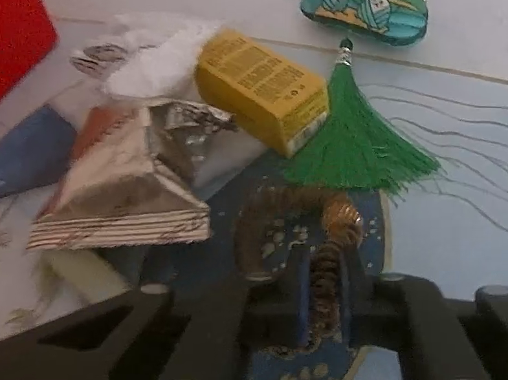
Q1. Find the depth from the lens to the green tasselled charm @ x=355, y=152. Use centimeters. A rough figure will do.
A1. 22 cm

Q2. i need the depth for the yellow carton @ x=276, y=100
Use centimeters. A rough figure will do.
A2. 21 cm

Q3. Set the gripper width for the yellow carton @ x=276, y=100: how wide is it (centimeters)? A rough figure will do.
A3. 4 cm

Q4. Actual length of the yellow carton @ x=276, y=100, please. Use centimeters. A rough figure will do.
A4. 7 cm

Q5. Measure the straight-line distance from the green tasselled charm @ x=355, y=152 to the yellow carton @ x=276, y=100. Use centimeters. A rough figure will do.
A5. 4 cm

